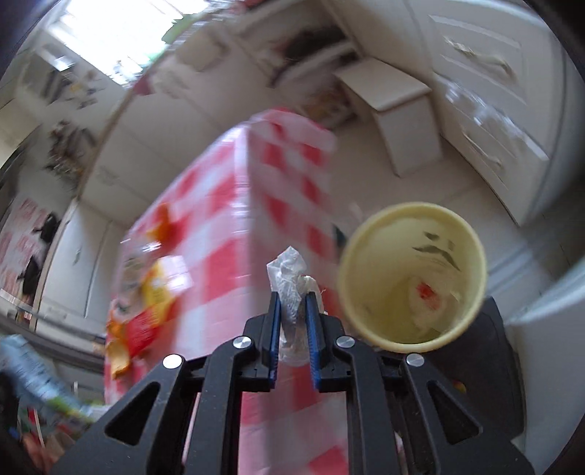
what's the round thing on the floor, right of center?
a yellow bin
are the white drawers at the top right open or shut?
shut
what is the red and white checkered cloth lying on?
The checkered cloth is lying on the table.
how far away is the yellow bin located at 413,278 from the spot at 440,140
roughly 46.5 cm
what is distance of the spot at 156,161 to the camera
roughly 108.4 cm
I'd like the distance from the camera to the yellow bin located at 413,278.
roughly 46.0 cm
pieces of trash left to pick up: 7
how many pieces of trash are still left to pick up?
7 pieces
